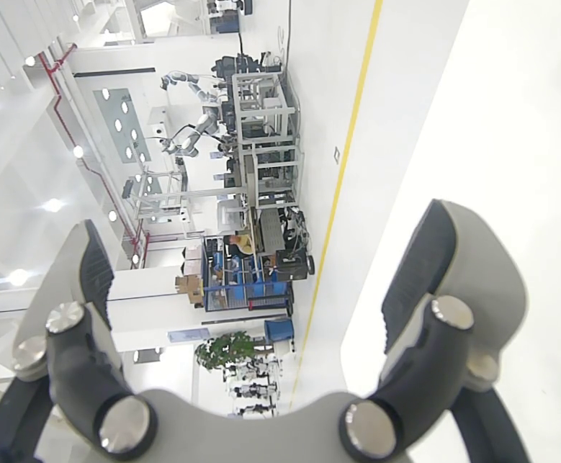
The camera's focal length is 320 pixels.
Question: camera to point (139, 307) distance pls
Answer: I'd estimate 5.320 m.

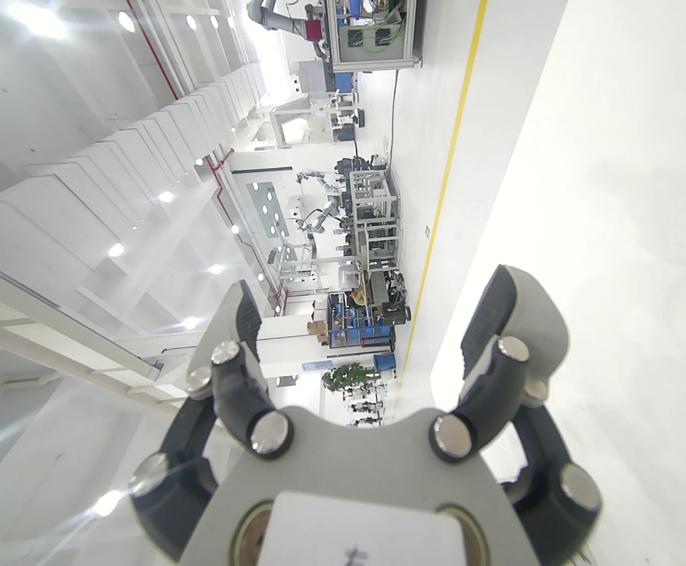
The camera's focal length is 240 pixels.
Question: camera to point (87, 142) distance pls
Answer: I'd estimate 3.498 m.

